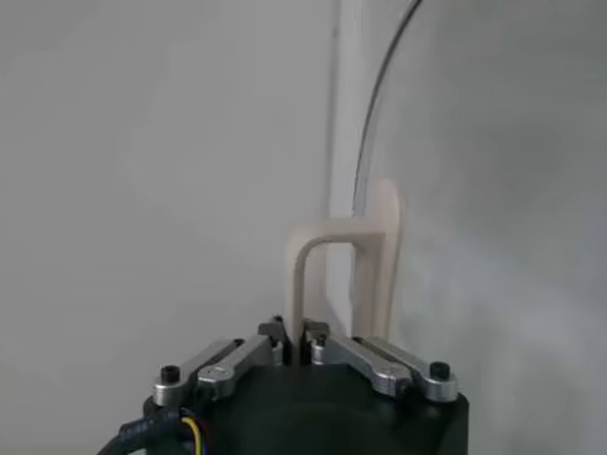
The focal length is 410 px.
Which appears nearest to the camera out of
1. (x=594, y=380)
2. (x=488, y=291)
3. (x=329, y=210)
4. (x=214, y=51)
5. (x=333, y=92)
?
(x=594, y=380)

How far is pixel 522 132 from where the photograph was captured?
0.224 metres

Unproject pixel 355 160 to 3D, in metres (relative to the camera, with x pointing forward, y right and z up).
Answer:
(0.461, 0.057, 0.075)

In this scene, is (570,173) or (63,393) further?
(63,393)

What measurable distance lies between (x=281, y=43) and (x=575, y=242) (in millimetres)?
397

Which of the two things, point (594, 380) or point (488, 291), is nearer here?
point (594, 380)

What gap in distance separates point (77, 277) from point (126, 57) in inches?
11.28

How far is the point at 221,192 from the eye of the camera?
20.80 inches

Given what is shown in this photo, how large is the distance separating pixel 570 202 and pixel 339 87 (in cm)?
35.2

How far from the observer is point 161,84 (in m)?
0.465

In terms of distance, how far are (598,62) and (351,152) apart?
0.296m

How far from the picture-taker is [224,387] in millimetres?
151

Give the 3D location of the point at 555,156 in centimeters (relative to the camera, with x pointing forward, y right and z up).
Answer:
(20.5, 12.1, 3.4)

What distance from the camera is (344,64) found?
480mm

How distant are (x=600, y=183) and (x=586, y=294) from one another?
50 millimetres

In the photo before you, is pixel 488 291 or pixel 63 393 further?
pixel 63 393

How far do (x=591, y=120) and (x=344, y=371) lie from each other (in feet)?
0.503

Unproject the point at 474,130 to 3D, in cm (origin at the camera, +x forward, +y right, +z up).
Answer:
(26.1, 10.5, 6.0)

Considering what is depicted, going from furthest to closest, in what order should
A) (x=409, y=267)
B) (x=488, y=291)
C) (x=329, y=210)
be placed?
(x=329, y=210) > (x=409, y=267) > (x=488, y=291)

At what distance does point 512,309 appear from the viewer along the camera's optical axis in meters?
0.238

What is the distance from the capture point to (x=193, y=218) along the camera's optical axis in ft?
1.739

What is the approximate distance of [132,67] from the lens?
1.478ft

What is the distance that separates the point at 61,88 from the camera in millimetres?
437
